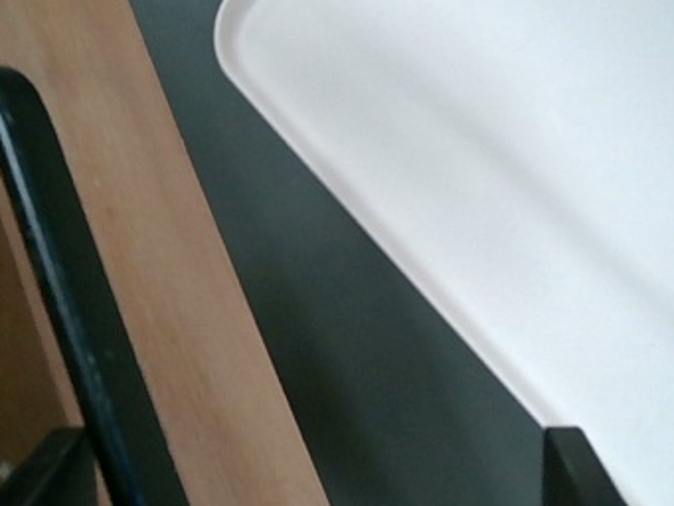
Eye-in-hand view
[request] Distance from camera: which is greater, the handle seen at (56, 277) or the surface at (667, 131)?
[reply] the surface at (667, 131)
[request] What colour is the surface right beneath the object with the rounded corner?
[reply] It is a dark grey.
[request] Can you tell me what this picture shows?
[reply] It is a tilted close-up of a white, tray-like object with a rounded corner on a dark grey surface, with a strip of light brown wood and a long, glossy black bar to the left, and dark gripper tips at the bottom edge.
[request] Depth check: which is nearer the camera, the surface at (214, 147) or the surface at (574, 60)?
[reply] the surface at (574, 60)
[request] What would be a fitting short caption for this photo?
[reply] Pale tray corner beside wood
[request] Estimate how far from the lens the surface at (376, 232) is.
[reply] around 40.4 cm
